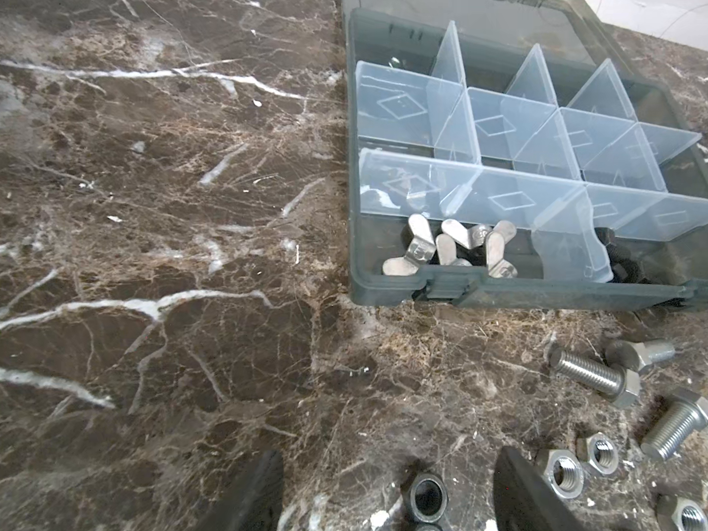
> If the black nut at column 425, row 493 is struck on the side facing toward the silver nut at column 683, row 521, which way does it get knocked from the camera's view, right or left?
left
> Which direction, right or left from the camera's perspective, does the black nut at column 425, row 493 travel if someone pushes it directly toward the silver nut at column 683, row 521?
right
